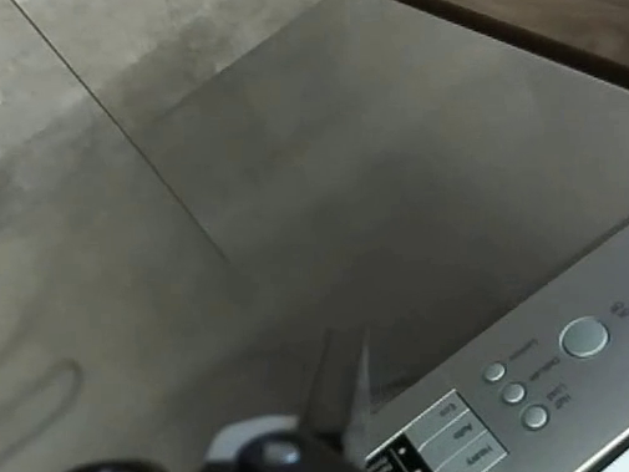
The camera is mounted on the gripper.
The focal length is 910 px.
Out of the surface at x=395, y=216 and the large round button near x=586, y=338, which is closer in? The large round button near x=586, y=338.
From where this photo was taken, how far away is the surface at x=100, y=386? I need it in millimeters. 607 millimeters.
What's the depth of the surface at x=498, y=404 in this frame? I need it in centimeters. 39.4 centimeters.
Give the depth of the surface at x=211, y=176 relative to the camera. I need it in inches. 29.7 inches.
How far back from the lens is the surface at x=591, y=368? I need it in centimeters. 38.1 centimeters.
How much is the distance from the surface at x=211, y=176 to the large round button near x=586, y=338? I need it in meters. 0.424 meters.
